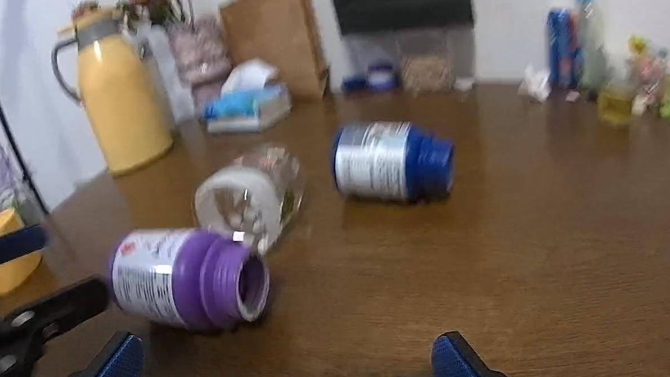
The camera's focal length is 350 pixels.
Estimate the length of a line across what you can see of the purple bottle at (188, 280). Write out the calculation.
Real size ≈ 5.9 cm
Opposite edges: (188, 229), (188, 329)
Size in pixels = 329 − 229 = 100 px
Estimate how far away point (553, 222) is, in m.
0.218
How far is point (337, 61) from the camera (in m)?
0.703
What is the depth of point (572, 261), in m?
0.181
